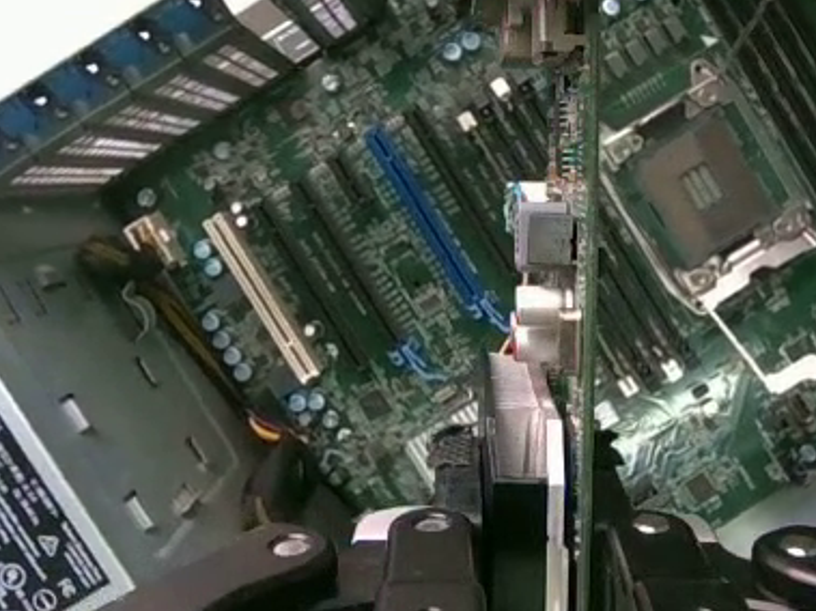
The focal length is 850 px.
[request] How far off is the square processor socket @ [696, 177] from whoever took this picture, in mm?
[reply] 392 millimetres.
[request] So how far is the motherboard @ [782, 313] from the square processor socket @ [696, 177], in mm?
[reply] 76 millimetres.
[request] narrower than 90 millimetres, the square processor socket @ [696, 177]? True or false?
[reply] True.
